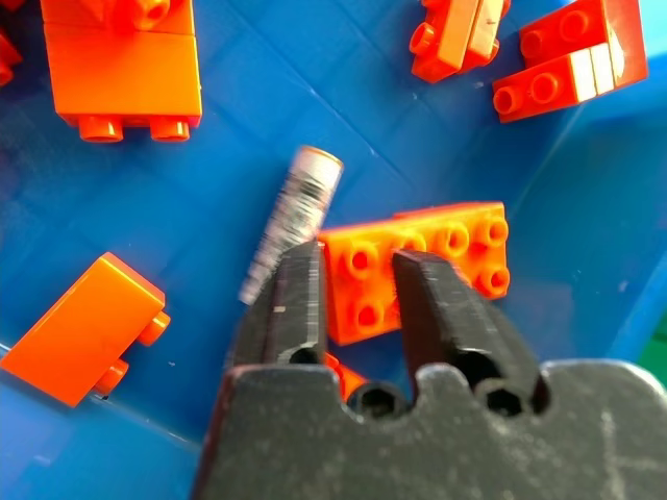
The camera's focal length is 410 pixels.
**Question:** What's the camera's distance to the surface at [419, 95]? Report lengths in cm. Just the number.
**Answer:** 14.6

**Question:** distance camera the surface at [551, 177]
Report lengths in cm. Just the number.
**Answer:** 15.8

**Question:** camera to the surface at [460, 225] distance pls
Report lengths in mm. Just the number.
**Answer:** 126

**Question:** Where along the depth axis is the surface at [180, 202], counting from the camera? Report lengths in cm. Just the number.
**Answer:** 11.8

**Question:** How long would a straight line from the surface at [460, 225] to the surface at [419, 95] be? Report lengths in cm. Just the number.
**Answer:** 5.2

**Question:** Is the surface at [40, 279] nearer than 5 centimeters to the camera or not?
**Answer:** No.

